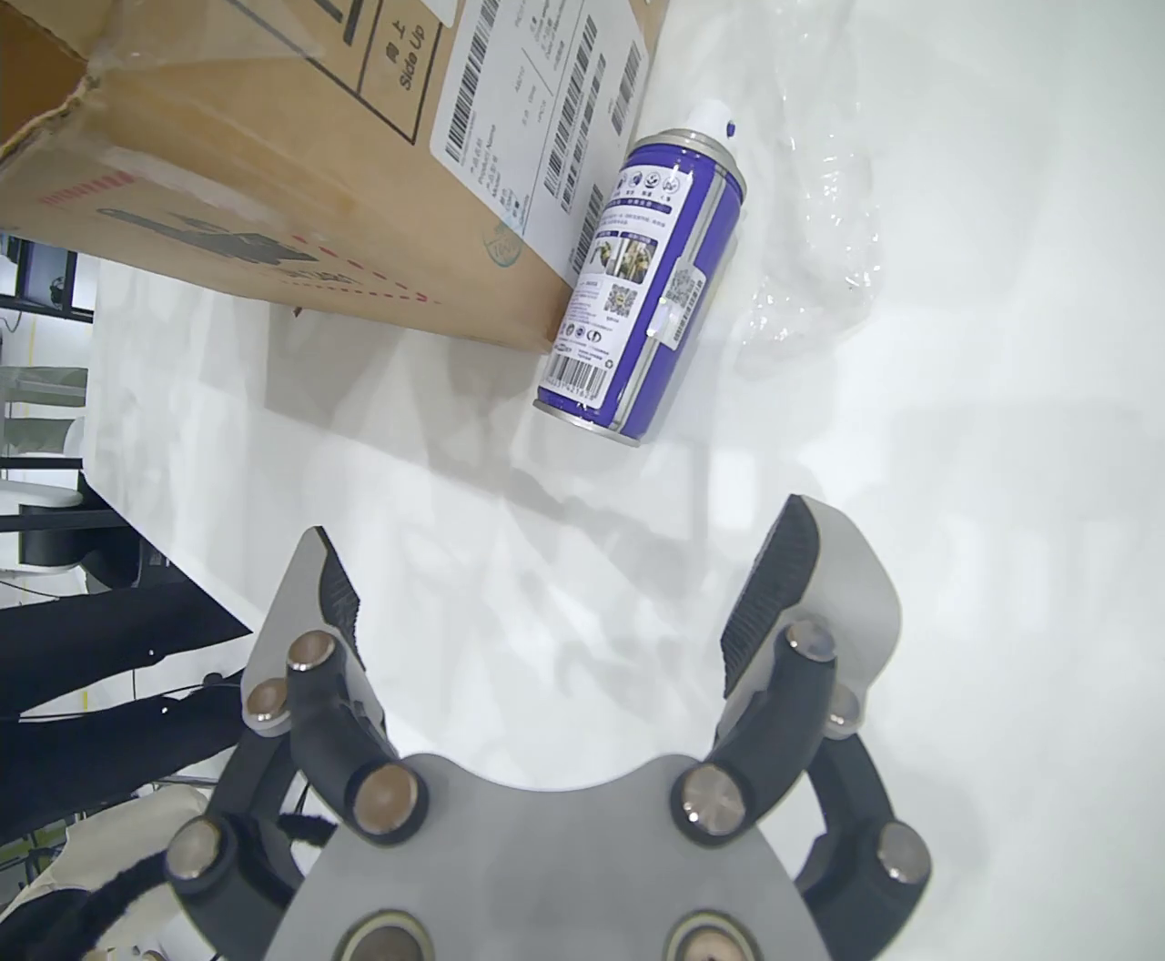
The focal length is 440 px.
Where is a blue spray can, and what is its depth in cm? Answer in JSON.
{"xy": [652, 290], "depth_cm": 14.3}
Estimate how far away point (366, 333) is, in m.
0.260
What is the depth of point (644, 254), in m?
0.141
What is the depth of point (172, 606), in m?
0.768
